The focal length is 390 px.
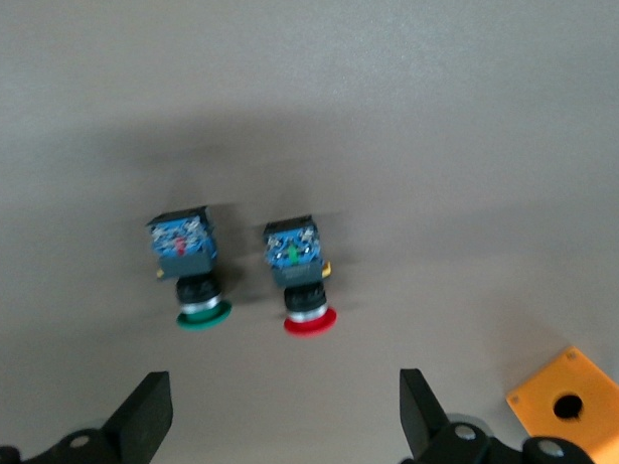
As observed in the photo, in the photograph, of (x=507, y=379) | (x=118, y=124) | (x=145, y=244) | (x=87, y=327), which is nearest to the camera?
(x=118, y=124)

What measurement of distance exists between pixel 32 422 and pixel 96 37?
0.32m

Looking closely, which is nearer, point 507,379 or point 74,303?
point 74,303

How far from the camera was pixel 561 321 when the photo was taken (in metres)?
0.31

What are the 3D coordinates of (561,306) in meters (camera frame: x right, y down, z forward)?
(0.197, 0.058, 0.301)

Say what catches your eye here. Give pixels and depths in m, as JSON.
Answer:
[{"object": "red button", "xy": [307, 282], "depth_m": 0.261}]

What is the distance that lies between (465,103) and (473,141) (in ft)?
0.08

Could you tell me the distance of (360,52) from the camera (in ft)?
0.78

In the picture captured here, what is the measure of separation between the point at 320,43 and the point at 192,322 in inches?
7.82

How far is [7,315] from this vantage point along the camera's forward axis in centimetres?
29.5

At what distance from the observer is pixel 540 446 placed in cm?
9.6

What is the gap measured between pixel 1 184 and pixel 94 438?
234mm

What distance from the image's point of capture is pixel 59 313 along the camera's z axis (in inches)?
11.63

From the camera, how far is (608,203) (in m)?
0.27

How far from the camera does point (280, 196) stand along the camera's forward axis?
0.27 metres

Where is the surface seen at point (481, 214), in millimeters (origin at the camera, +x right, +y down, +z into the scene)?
(122, -12, 275)

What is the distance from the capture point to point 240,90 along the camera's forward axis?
245 millimetres

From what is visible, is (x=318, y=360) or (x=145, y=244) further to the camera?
(x=318, y=360)
